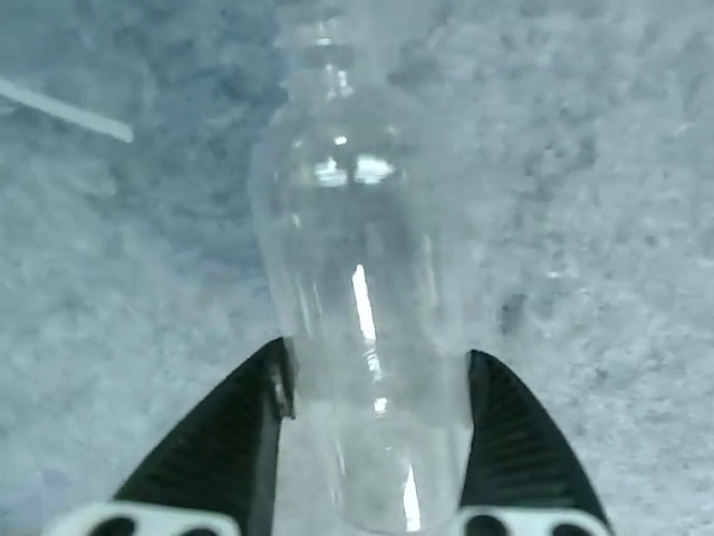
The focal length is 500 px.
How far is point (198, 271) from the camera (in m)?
0.136
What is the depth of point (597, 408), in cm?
14.3
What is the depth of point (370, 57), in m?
0.106
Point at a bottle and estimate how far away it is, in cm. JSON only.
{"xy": [353, 229], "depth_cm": 11.6}
